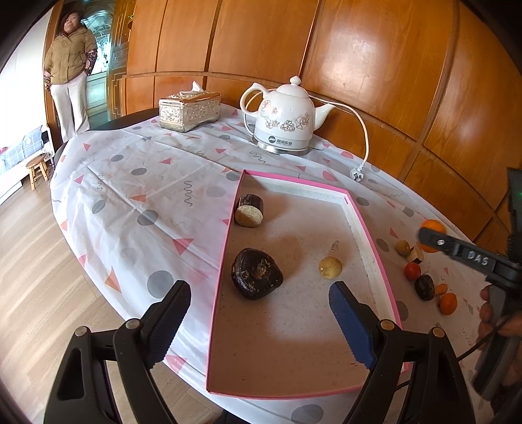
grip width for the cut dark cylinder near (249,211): 3.2 cm
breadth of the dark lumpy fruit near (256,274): 4.4 cm
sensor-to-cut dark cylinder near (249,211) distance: 23.7 cm
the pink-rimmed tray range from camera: 15.5 cm
